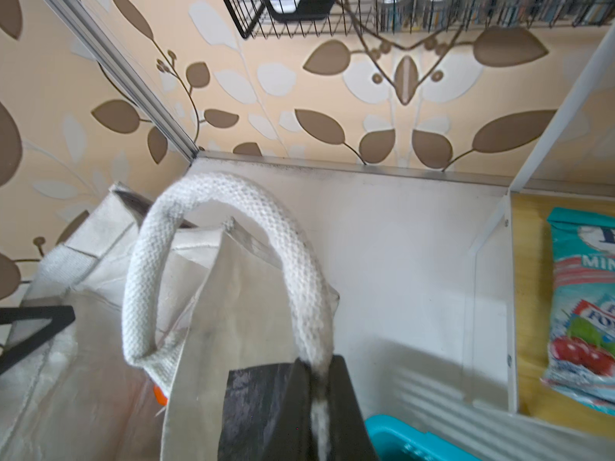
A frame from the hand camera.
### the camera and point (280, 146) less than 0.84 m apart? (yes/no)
Yes

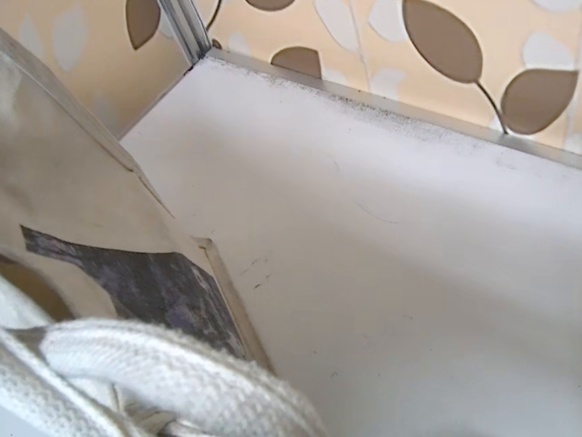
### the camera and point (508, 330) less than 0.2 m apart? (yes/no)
No

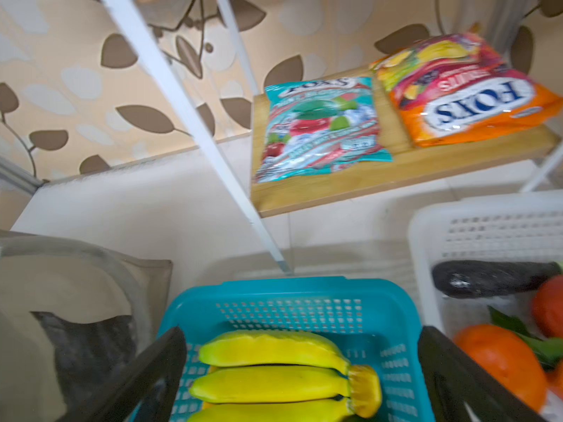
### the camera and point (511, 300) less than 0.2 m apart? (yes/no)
No

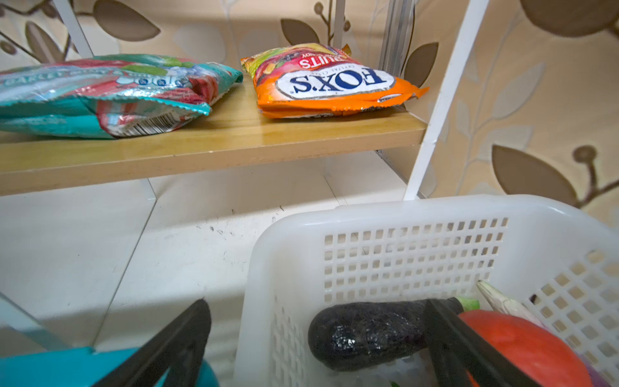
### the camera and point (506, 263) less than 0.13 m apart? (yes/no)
No

